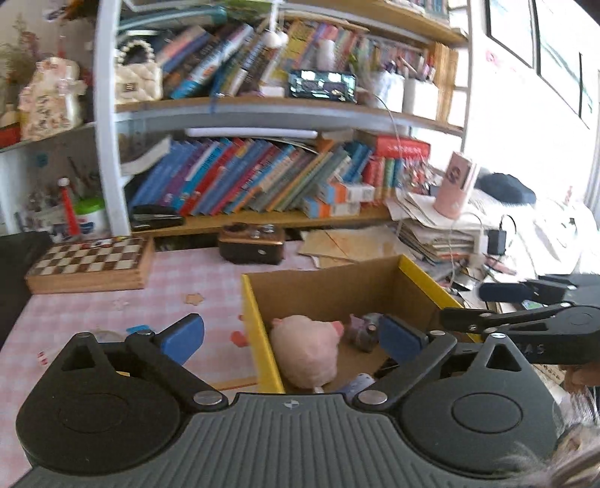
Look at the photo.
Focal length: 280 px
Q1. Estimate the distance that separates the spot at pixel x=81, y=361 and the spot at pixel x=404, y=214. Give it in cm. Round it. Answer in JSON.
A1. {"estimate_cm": 68}

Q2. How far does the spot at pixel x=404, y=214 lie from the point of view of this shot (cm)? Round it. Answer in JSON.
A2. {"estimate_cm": 64}

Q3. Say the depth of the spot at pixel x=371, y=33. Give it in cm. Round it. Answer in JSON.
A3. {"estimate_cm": 57}

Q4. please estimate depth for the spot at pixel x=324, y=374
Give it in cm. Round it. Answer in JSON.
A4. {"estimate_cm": 30}

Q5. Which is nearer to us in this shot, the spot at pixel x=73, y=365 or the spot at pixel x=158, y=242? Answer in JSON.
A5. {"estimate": "spot at pixel x=73, y=365"}

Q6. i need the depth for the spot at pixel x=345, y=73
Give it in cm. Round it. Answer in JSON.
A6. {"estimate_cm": 54}

